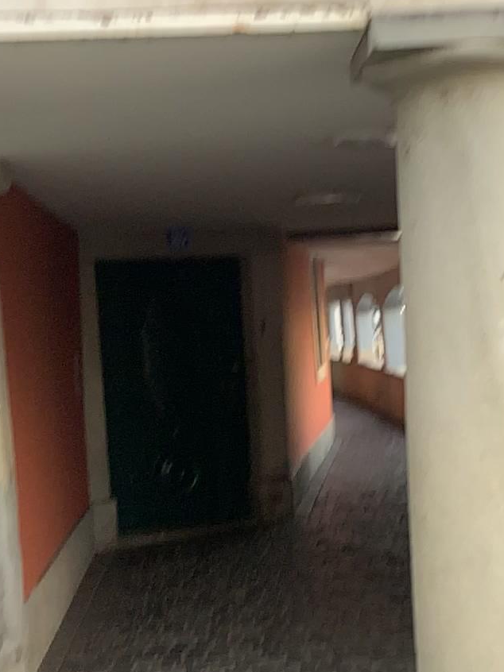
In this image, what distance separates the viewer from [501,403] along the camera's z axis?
10.3 ft

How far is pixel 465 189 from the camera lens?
123 inches

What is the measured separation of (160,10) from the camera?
306 cm

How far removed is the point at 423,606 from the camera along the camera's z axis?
319cm

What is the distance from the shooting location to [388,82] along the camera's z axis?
3251 millimetres
